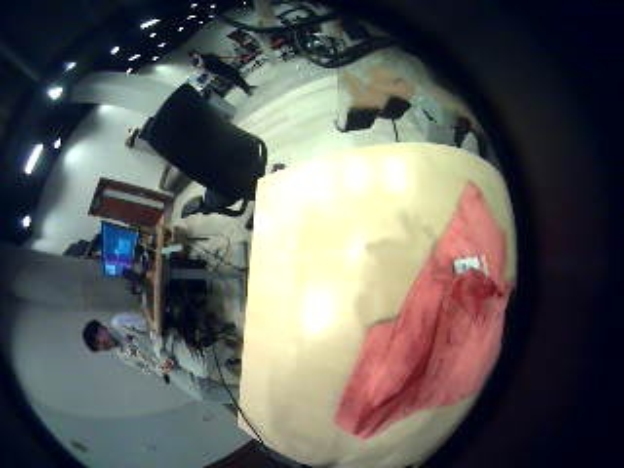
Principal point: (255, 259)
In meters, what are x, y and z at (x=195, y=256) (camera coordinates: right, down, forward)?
(-0.945, -0.049, 2.233)

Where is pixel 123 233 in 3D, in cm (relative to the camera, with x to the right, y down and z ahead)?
(-116.7, -23.6, 100.5)

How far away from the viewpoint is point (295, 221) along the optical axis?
26.9 cm

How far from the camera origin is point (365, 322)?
169mm

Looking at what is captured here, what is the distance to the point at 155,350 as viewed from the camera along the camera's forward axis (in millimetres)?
897

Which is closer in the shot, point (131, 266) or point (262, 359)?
point (262, 359)

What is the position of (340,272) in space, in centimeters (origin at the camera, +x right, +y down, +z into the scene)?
(13.2, 2.0, 20.6)

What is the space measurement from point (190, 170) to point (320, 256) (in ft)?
1.935

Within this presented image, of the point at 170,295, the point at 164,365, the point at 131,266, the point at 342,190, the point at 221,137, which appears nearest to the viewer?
the point at 342,190

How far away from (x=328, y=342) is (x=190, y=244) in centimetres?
253.7

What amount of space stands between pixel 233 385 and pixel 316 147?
2.699m

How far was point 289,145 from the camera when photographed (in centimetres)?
130.3

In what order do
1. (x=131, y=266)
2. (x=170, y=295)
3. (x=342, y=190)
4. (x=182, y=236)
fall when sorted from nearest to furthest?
1. (x=342, y=190)
2. (x=131, y=266)
3. (x=170, y=295)
4. (x=182, y=236)

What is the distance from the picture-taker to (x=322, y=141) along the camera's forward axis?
3.415 feet

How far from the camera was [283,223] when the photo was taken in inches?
11.31

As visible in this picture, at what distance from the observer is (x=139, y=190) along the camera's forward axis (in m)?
3.048

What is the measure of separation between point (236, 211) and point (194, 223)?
194.5 cm

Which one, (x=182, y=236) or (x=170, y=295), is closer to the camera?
(x=170, y=295)

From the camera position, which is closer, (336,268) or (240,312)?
(336,268)

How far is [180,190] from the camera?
3460 millimetres

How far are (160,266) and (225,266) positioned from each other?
0.946 metres

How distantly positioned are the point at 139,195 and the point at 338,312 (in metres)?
4.895

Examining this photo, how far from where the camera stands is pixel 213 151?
51.6cm
